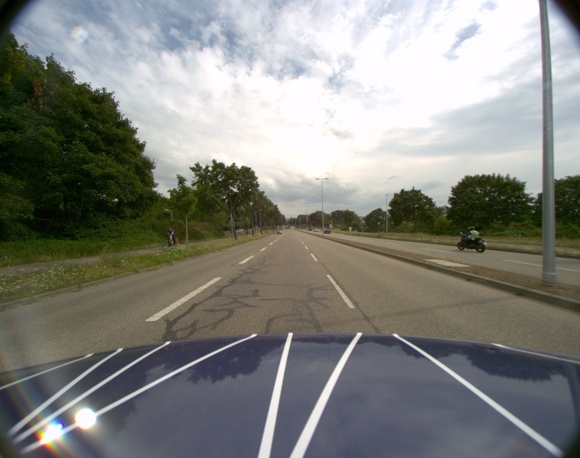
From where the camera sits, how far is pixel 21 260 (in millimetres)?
10030

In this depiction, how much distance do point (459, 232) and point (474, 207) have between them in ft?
124

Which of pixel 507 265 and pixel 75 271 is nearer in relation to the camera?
pixel 75 271

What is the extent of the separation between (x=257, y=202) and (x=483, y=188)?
40814mm

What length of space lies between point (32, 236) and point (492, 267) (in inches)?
888

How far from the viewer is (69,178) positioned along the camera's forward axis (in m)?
11.2

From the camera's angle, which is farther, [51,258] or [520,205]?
[520,205]

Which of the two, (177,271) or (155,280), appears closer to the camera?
(155,280)

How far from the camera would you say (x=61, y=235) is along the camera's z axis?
15.4 m

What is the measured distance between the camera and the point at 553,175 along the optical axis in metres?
4.25

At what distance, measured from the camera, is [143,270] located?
8.79 metres

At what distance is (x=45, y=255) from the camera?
36.0 feet

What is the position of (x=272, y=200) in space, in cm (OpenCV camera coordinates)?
(-467, -778, 5083)

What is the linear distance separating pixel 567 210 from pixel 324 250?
1690 inches

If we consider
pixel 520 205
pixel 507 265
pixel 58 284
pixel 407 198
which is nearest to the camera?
pixel 58 284

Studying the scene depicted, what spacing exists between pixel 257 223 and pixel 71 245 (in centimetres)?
3024

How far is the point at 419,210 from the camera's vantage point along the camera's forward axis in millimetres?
50762

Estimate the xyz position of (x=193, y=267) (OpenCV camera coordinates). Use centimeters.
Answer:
(-478, 178, 995)

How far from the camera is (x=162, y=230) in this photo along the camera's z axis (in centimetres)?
2153

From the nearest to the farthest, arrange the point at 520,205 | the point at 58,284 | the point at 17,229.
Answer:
1. the point at 58,284
2. the point at 17,229
3. the point at 520,205

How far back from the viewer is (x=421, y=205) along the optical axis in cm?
4343

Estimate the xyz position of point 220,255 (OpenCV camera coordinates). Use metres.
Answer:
(-5.07, 1.73, 14.53)

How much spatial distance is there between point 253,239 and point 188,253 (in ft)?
58.9
